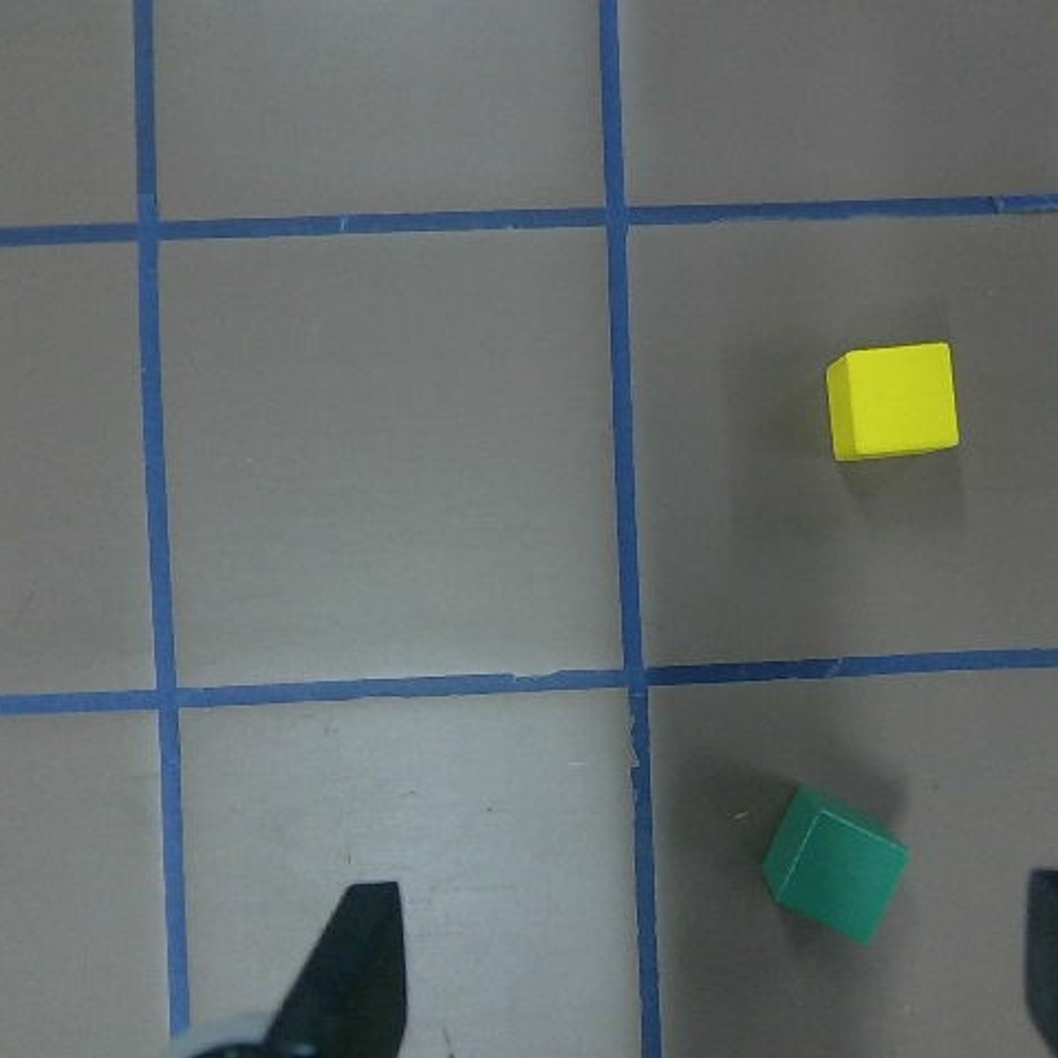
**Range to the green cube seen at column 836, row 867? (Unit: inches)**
18.9 in

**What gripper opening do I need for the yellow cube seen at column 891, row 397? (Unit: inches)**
2.5 in

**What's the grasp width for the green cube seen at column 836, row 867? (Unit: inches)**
2.5 in

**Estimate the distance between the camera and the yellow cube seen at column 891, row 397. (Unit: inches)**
19.0 in

